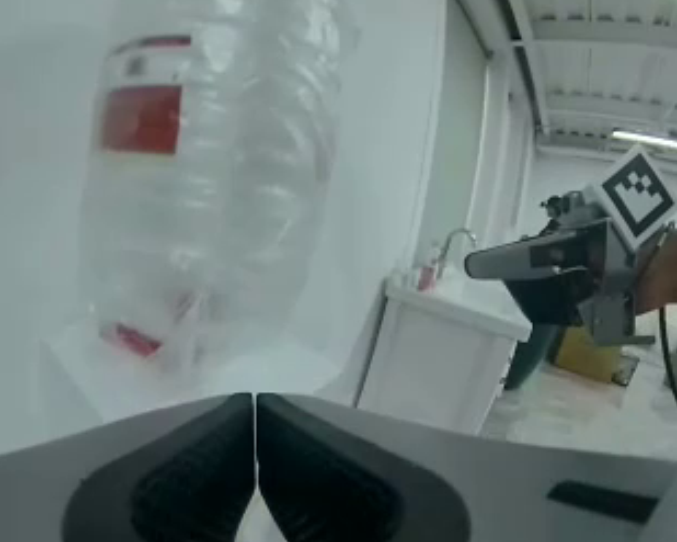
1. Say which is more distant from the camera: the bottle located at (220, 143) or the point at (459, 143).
point at (459, 143)
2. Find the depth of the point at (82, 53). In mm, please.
292
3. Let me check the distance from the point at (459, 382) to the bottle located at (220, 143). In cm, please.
117.0
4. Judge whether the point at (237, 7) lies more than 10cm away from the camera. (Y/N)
Y
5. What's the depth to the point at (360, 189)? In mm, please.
945
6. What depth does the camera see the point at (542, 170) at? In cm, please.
401.4
